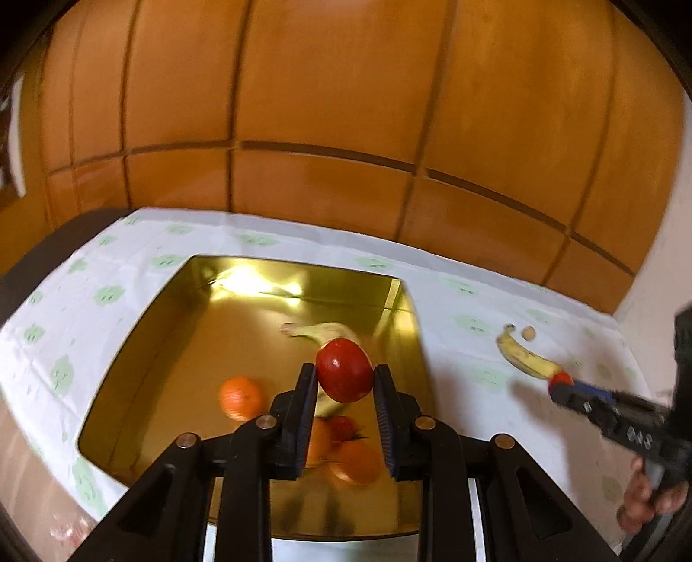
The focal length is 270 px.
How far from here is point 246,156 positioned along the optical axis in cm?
46.1

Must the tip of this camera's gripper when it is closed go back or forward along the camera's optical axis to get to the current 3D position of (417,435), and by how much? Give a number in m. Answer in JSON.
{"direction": "back", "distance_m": 0.056}

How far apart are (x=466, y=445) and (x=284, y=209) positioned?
0.542 m

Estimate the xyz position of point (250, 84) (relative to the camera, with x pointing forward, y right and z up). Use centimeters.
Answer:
(36.0, -18.1, 41.9)

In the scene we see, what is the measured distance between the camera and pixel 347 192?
487mm

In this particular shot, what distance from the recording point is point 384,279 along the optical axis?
1.054 ft

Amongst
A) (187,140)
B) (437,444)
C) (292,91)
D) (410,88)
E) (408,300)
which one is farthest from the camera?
(187,140)

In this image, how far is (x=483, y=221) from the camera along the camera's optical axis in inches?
18.62

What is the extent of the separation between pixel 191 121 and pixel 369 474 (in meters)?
0.676

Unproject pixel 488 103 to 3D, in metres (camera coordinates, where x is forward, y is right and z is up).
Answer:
(0.321, 0.260, 0.356)

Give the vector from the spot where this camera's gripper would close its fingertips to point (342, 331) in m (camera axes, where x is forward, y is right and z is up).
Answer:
(0.141, -0.001, 0.004)

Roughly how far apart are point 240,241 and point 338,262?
17.7 cm

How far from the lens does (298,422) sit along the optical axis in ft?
0.270

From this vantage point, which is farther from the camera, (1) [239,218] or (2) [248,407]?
(1) [239,218]

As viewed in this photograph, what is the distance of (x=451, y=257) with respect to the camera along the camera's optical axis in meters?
0.536

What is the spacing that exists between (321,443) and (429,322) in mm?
238

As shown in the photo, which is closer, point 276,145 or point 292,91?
point 292,91

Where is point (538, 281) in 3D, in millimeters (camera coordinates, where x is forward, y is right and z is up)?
(520, 477, 49)

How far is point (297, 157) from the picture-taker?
0.453m

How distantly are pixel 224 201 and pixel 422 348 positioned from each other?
0.527m

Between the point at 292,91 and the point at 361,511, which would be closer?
the point at 361,511

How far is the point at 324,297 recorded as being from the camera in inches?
13.46

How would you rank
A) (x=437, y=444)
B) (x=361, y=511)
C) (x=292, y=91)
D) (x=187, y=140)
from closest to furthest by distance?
(x=437, y=444) → (x=361, y=511) → (x=292, y=91) → (x=187, y=140)

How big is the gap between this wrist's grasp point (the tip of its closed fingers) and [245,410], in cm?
11.1

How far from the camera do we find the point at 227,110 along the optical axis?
39.7 cm

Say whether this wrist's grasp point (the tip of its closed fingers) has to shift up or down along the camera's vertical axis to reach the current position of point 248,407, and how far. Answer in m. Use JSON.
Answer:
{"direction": "down", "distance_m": 0.050}

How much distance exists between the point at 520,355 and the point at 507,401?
74mm
